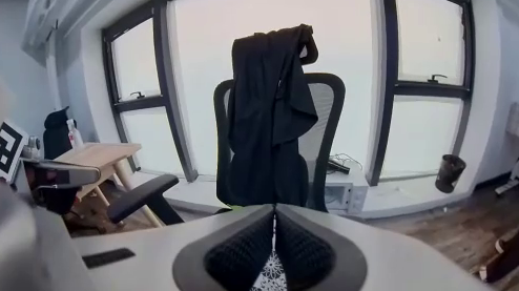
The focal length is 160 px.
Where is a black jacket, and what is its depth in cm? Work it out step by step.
Location: (269, 111)
Edge pixels: (229, 114), (317, 115)
Span in pixels = √((317 − 229)² + (115 − 114)²) = 88 px
Real span ≈ 31.6 cm
Distance from the camera = focal length × real span / span in pixels = 160 × 31.6 / 88 = 57.5 cm
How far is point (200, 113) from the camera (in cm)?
123.8
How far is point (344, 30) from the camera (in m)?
0.895
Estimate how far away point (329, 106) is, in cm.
50.1
